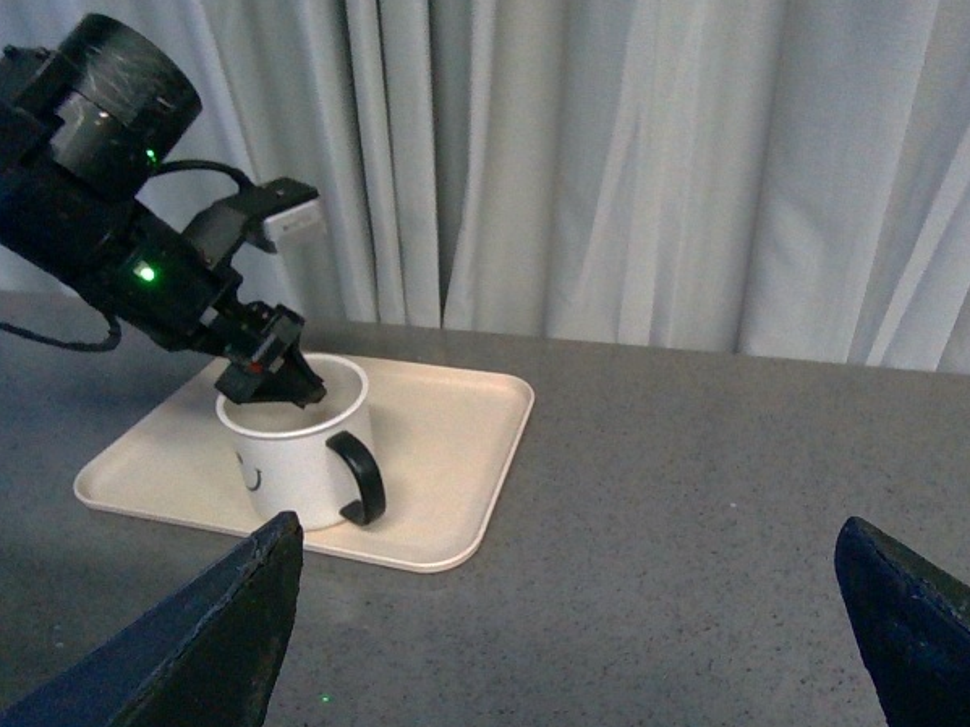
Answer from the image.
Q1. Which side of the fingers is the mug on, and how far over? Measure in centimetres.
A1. Left 13.8 cm

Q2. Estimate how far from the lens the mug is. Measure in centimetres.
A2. 39.6 cm

